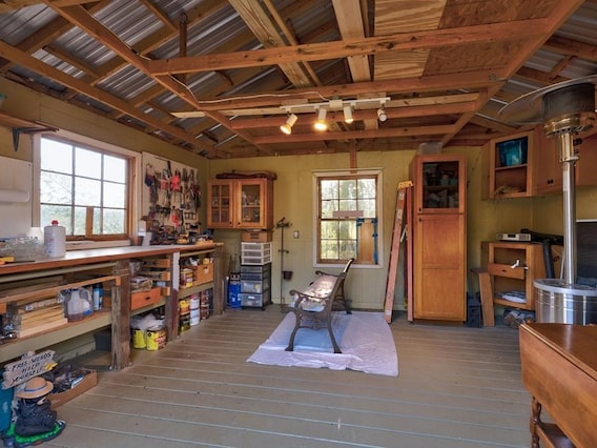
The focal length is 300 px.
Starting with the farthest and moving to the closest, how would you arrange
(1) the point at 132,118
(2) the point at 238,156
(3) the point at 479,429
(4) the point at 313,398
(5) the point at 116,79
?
(2) the point at 238,156
(1) the point at 132,118
(5) the point at 116,79
(4) the point at 313,398
(3) the point at 479,429

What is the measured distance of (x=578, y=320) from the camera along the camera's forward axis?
1.75 meters

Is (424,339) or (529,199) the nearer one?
(424,339)

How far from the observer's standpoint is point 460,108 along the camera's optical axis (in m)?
2.89

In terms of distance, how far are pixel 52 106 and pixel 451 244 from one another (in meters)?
4.38

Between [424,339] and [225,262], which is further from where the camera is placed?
[225,262]

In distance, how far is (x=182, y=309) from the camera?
11.6 feet

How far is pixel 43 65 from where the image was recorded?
7.59 feet

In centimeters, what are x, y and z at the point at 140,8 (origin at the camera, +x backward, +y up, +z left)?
(-221, 156, 115)

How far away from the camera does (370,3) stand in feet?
6.52

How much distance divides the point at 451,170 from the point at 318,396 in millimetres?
3093

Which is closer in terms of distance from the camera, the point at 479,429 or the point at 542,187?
the point at 479,429

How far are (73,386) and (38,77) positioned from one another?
2.51 m

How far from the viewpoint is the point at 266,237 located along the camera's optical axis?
4.62 meters

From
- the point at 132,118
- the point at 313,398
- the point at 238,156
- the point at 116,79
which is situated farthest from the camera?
the point at 238,156

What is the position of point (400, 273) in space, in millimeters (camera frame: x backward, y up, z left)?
(-4380, -752, -1548)

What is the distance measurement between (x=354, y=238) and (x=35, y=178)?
12.5ft

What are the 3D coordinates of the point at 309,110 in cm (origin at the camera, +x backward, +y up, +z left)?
(-302, 115, -12)

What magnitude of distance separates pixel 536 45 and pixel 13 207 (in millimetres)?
3924

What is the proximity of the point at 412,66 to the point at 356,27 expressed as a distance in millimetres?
702

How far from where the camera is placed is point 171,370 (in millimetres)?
2614

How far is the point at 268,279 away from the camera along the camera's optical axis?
479 cm

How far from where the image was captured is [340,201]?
4705 millimetres
